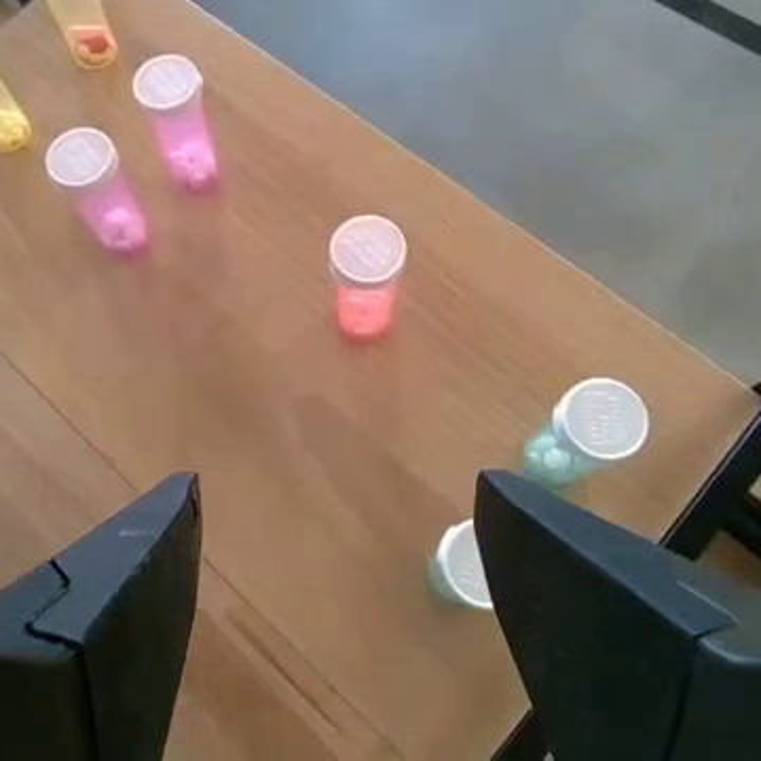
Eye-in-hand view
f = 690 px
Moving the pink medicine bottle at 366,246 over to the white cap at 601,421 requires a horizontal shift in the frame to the right.
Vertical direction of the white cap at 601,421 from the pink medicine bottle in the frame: down
